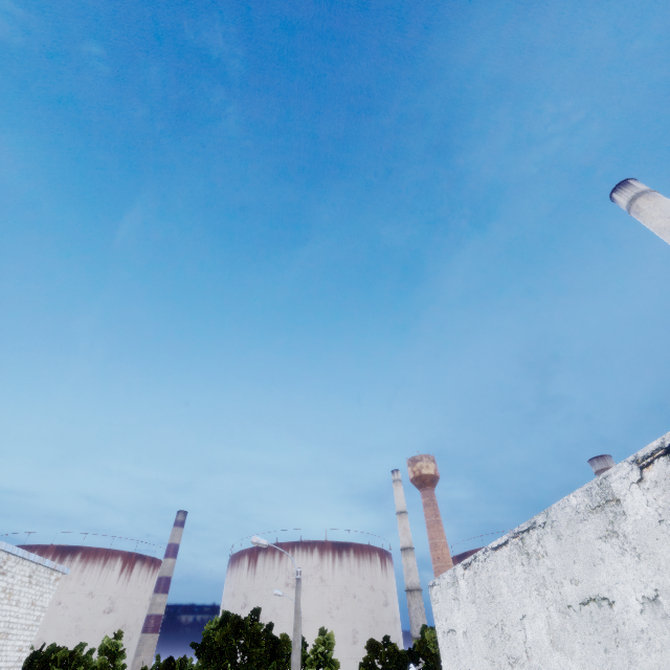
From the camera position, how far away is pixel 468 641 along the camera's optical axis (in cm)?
1047

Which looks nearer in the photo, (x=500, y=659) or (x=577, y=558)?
(x=577, y=558)

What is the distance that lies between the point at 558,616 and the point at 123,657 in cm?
5146

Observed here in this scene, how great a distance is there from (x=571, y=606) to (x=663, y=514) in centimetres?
312

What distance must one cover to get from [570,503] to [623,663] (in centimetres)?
232

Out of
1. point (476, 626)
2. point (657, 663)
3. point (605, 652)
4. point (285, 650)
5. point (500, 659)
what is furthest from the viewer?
point (285, 650)

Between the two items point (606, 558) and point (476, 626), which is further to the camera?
point (476, 626)

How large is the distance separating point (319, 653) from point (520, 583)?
43.7 meters

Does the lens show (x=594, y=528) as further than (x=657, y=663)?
Yes

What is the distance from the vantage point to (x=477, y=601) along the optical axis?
393 inches

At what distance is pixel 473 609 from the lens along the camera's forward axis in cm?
1021

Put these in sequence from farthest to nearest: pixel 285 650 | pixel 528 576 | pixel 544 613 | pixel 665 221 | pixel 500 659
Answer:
pixel 285 650 → pixel 665 221 → pixel 500 659 → pixel 528 576 → pixel 544 613

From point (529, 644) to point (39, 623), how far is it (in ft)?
106

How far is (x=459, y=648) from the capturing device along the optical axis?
1109 centimetres

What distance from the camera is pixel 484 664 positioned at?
952 cm

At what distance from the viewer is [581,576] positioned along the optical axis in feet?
20.6

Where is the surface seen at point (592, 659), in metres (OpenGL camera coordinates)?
(4.60, -5.80, -5.99)

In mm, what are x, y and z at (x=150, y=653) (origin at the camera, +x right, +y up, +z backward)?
(-42677, -73627, -77375)

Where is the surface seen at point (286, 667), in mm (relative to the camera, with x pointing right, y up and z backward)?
(-5726, -39098, -39406)

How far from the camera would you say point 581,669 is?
621 centimetres

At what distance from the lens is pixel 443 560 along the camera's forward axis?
7044 centimetres

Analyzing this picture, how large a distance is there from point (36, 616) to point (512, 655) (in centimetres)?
3105

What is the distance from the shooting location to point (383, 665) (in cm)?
3750
